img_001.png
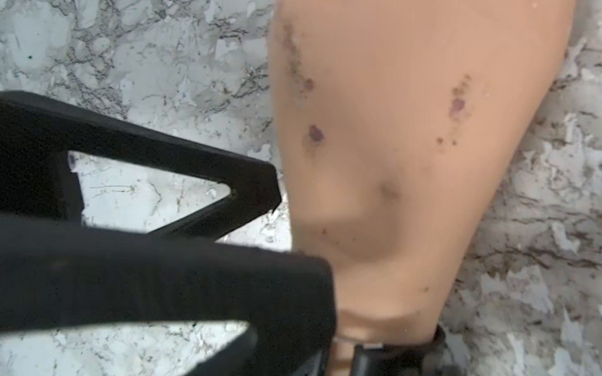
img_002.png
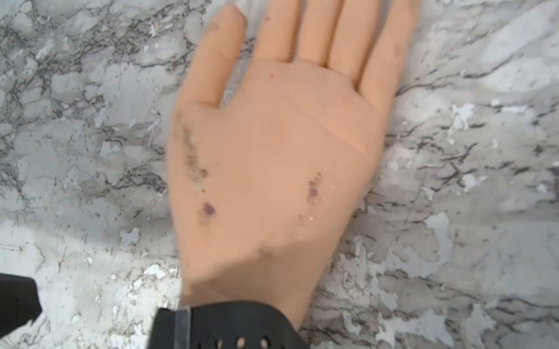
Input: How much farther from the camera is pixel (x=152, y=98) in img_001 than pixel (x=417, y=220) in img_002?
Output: 12.6cm
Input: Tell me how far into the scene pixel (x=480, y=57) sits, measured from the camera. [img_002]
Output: 14.2cm
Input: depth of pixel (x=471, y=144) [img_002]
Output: 13.6cm
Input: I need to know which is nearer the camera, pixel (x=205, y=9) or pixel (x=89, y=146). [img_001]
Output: pixel (x=89, y=146)
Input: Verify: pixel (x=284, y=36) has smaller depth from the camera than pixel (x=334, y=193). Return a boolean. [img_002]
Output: false
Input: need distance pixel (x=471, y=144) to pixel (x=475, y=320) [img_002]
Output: 6.2cm
